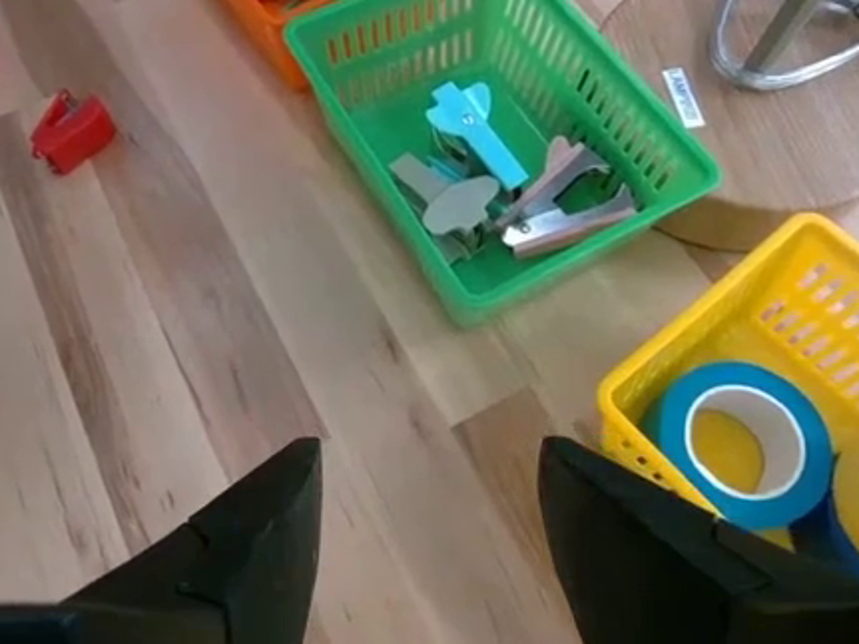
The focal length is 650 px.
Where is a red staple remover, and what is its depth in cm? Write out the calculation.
Location: (76, 130)
Edges: (42, 158), (99, 102)
Size in pixels = √((99 − 42)² + (158 − 102)²) = 80 px
Real size ≈ 3.8 cm
Distance = focal length × real size / size in pixels = 650 × 3.8 / 80 = 30.9 cm
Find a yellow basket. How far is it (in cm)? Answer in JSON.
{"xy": [816, 314], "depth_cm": 24.5}
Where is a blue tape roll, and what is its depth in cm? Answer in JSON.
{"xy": [732, 387], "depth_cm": 23.8}
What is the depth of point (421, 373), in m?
0.270
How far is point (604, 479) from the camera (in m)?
0.086
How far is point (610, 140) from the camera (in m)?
0.275
